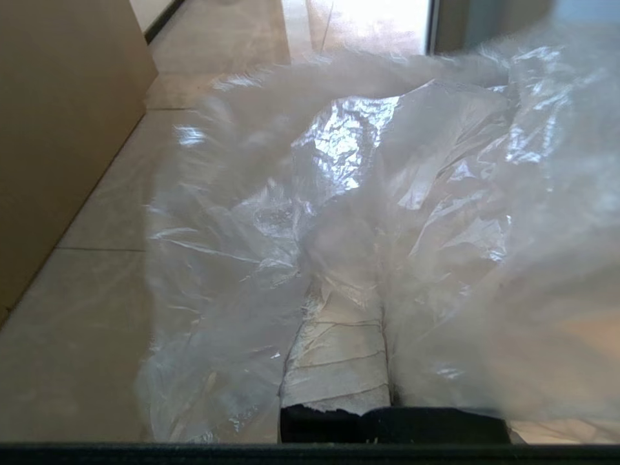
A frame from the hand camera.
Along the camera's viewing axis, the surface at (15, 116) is 96 centimeters out.
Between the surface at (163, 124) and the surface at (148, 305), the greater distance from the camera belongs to the surface at (163, 124).
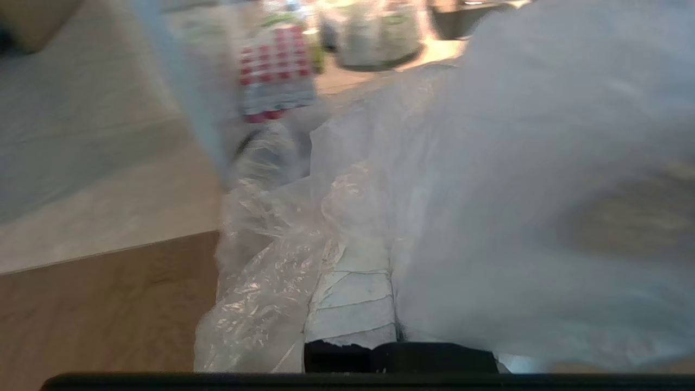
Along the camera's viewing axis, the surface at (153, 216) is 101 centimeters out.
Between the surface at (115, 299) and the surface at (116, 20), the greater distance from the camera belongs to the surface at (116, 20).
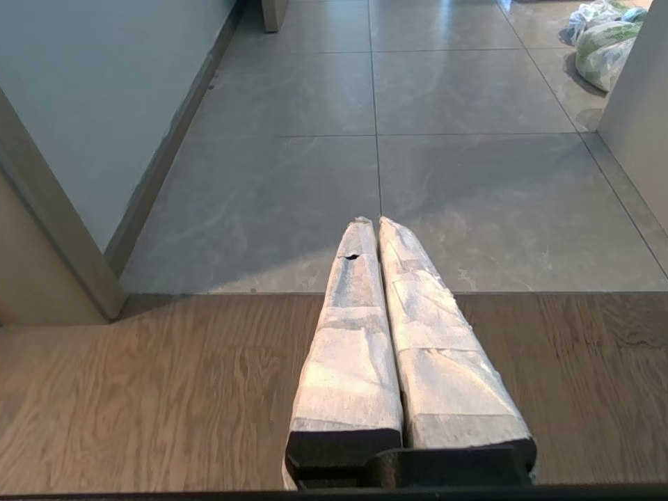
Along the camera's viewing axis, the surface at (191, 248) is 107 centimeters out.
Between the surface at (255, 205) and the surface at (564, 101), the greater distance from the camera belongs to the surface at (564, 101).
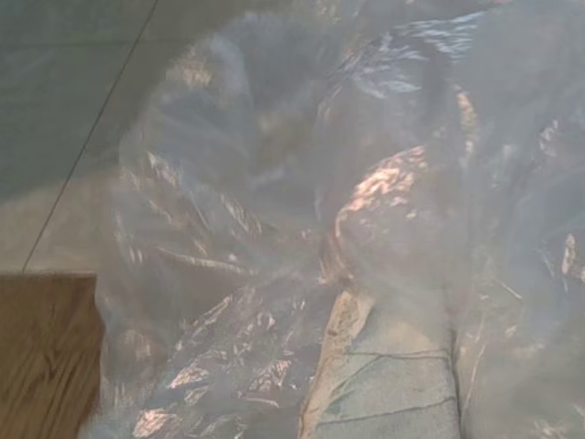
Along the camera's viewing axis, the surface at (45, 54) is 146 centimeters out.
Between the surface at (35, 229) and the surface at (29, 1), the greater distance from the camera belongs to the surface at (29, 1).
